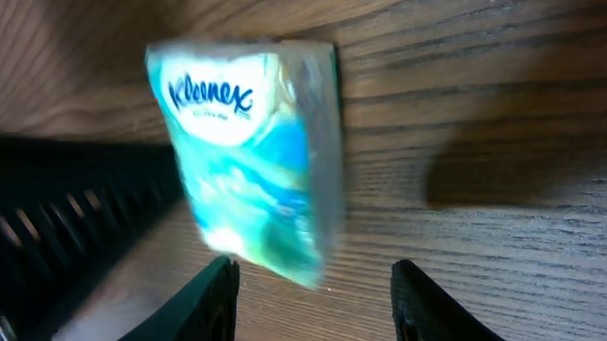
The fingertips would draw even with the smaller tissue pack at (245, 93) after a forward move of 0.013 m.
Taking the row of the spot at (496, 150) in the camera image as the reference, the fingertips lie below it.
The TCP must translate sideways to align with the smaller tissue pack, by 0.020 m left.
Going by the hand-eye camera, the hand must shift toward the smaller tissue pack up.
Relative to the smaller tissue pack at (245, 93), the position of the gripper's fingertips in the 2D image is lower.
